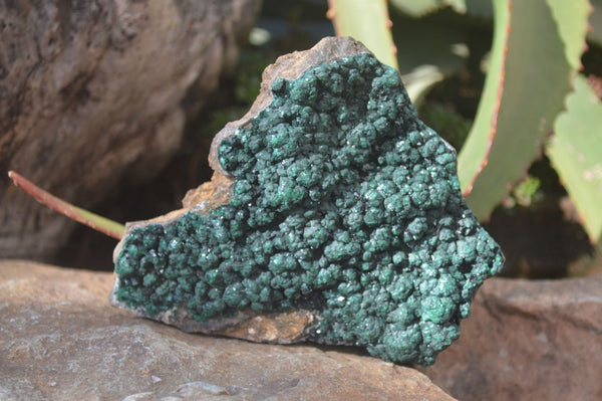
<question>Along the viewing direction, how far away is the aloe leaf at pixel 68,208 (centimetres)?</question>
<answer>The depth is 37.6 centimeters.</answer>
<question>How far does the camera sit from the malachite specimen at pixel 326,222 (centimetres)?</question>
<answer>Somewhere near 34.1 centimeters.</answer>
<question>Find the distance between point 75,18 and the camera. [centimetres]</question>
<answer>It's 40.5 centimeters away.</answer>
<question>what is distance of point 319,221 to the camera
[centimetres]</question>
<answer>34.2 centimeters, roughly.</answer>
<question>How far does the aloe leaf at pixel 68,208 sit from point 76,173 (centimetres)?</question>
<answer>My estimate is 10.8 centimeters.</answer>
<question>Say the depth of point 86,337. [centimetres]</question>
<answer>It's roughly 33.7 centimeters from the lens.</answer>
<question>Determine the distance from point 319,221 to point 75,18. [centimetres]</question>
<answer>The distance is about 14.0 centimeters.</answer>
